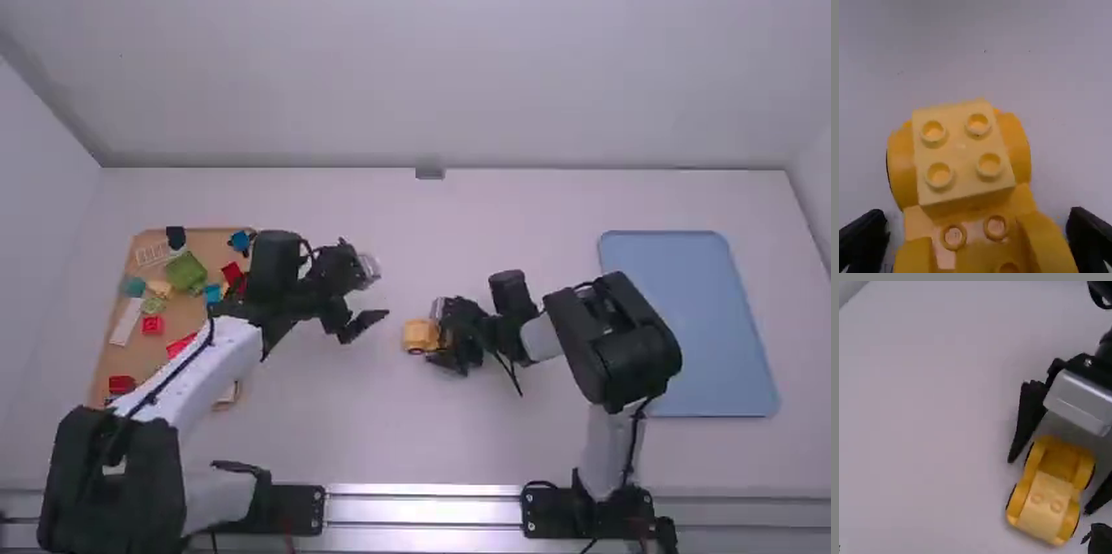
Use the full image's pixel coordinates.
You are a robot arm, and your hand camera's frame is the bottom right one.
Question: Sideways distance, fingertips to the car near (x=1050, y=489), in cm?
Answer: right by 7.3 cm

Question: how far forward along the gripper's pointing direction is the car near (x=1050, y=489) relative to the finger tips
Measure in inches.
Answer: 4.2 in

